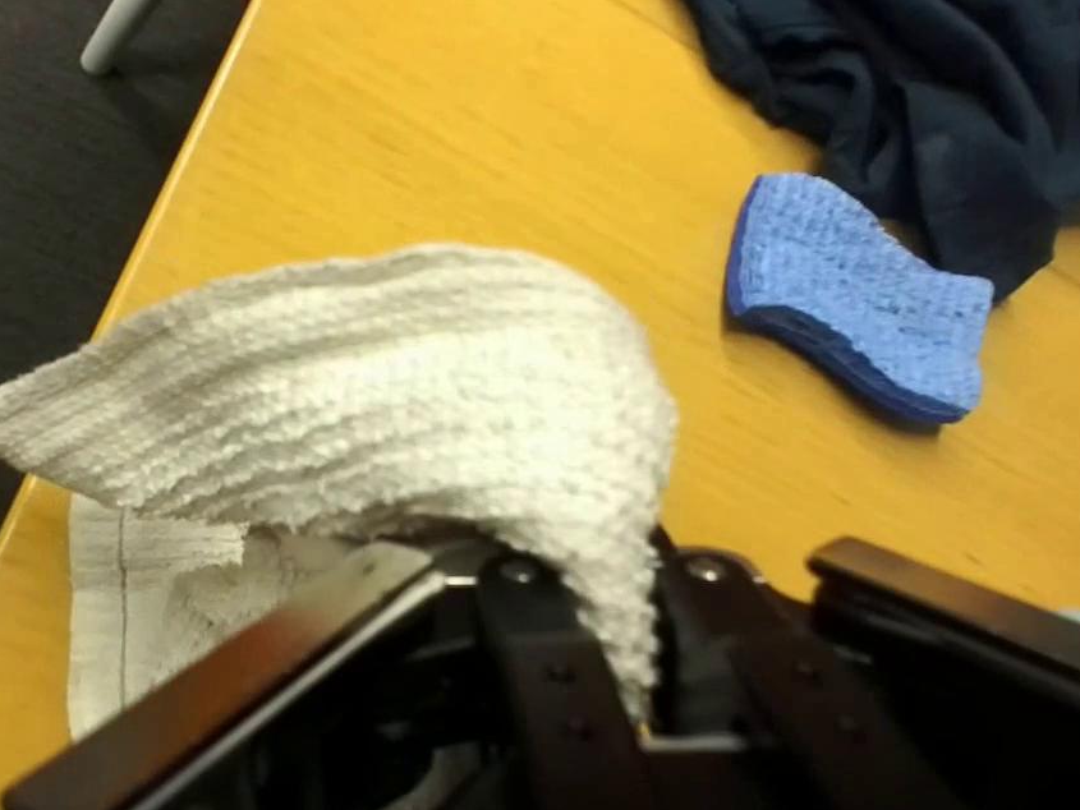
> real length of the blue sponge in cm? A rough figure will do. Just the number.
11
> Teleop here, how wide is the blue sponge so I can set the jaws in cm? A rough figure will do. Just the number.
6
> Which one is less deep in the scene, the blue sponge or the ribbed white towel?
ribbed white towel
